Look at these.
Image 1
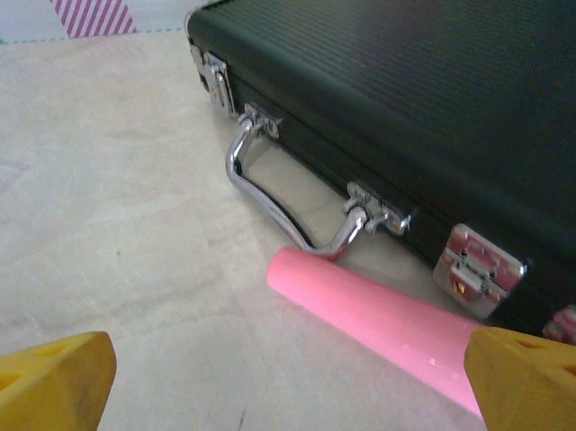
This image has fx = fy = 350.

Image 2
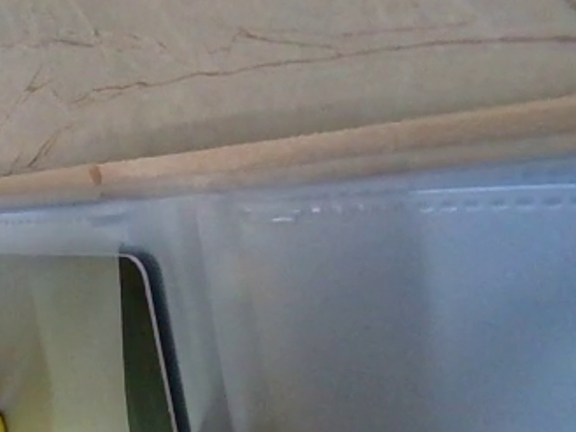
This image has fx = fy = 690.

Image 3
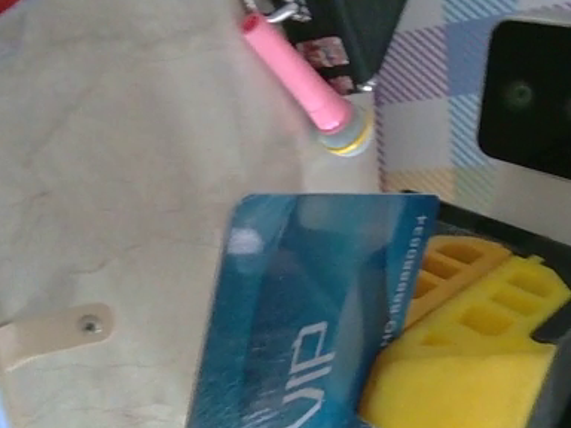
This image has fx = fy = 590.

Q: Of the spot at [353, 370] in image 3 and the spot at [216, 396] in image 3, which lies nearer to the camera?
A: the spot at [216, 396] in image 3
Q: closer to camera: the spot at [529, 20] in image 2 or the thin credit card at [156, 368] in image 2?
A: the spot at [529, 20] in image 2
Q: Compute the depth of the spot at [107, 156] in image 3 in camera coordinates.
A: around 345 mm
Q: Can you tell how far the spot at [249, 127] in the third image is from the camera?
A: around 474 mm
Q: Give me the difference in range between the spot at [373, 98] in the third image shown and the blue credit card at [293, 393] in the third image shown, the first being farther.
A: around 619 mm
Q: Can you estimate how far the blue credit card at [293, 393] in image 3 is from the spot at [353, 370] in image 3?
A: around 16 mm
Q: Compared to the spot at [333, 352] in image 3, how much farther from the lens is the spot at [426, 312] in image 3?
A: around 25 mm
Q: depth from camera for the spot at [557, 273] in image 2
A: around 68 mm
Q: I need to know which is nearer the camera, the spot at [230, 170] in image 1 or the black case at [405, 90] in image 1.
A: the black case at [405, 90] in image 1
